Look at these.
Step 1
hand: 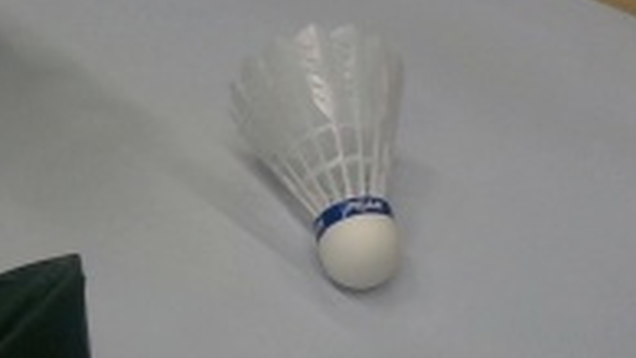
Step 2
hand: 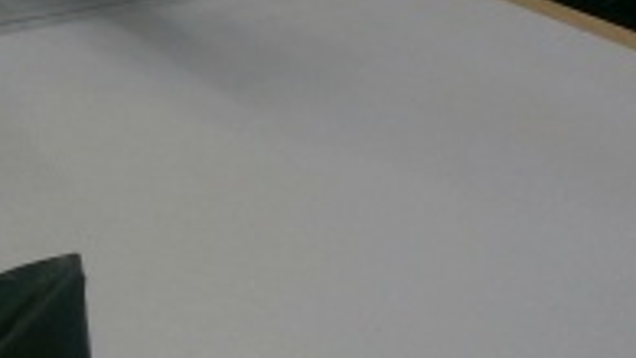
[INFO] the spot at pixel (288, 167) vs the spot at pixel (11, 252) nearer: spot at pixel (11, 252)
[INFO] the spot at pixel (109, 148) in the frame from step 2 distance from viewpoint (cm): 29
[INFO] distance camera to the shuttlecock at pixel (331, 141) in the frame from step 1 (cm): 23
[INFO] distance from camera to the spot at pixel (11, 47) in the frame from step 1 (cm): 32
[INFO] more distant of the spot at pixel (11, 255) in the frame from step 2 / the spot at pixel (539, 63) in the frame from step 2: spot at pixel (539, 63) in the frame from step 2
